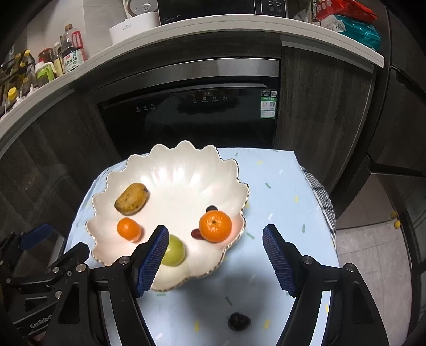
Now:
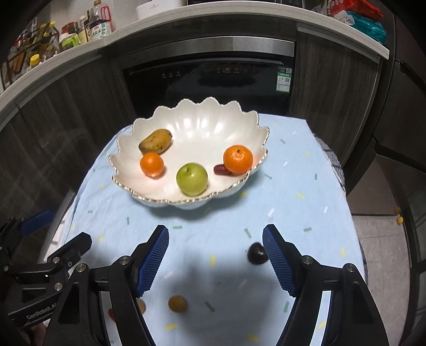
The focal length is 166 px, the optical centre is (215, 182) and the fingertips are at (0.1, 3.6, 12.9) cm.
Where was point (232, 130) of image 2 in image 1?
[211, 181]
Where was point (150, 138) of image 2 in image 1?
[124, 196]
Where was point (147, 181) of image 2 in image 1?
[126, 245]
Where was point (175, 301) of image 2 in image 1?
out of view
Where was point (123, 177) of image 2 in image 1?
[101, 246]
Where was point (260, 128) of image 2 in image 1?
[239, 183]
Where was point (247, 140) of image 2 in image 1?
[226, 195]
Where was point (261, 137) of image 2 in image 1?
[240, 195]
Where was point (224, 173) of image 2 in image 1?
[202, 238]
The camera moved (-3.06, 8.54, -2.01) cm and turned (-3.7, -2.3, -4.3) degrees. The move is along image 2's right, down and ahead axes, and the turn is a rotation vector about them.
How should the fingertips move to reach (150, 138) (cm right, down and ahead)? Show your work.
Same point in image 1: (124, 196)
Lens distortion: too large to triangulate
Estimated depth ≈ 30.8 cm
Right of the camera ≈ -13.1 cm
Down from the camera ≈ -9.0 cm
From the fingertips = (right, down, depth) − fingertips = (-13.1, -9.0, 30.8) − (0.1, 3.6, 12.9) = (-13.2, -12.6, 17.9) cm
Would closing now pinch that exact spot? no
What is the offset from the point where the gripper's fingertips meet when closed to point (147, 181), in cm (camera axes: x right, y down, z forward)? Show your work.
Same point in image 1: (126, 245)
Lens distortion: too large to triangulate
Estimated depth ≈ 27.9 cm
Right of the camera ≈ -12.1 cm
Down from the camera ≈ -0.2 cm
From the fingertips = (right, down, depth) − fingertips = (-12.1, -0.2, 27.9) − (0.1, 3.6, 12.9) = (-12.2, -3.8, 15.0) cm
Would closing now pinch that exact spot? no
